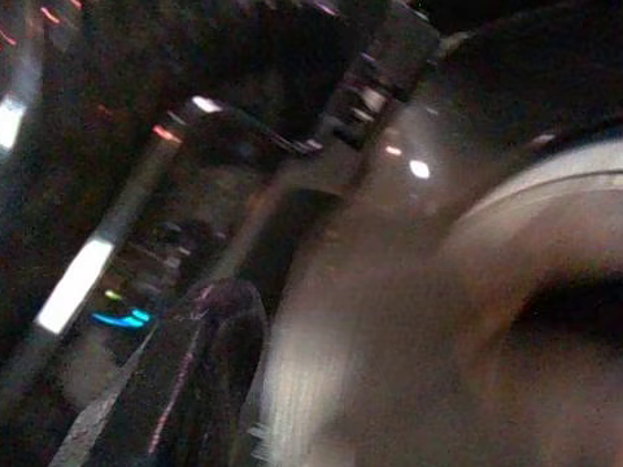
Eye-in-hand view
Pixel [104, 426] is how far from the camera?
1: 66 millimetres 2: 115 millimetres
1
What's the distance to pixel [484, 204] from the camera position?
1: 790 millimetres 2: 420 millimetres 3: 223 millimetres 4: 1488 millimetres
2
Measure how far pixel [566, 126] and pixel [610, 11] are from each other.
1: 29 millimetres 2: 83 millimetres 3: 42 millimetres 4: 59 millimetres
2
